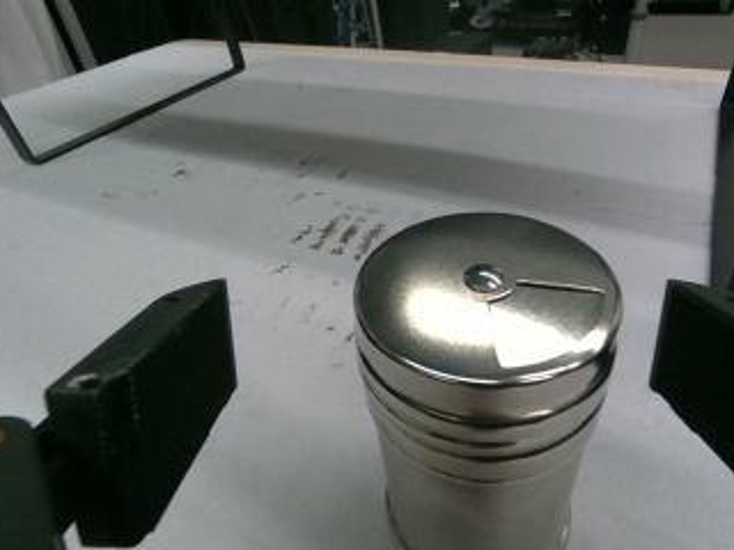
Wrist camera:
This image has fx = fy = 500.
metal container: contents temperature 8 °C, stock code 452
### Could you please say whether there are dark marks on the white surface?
Yes, there are brownish, dark marks on the white surface.

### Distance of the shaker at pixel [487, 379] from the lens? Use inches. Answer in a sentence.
The shaker at pixel [487, 379] is at a depth of 2.6 in.

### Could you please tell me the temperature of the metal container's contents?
8 °C

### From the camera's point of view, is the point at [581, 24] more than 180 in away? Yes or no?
No

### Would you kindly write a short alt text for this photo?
A shiny metal shaker stands on a white surface between two black gripper fingers.

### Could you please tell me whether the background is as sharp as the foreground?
No, the background at the top looks darker and less sharp than the foreground.

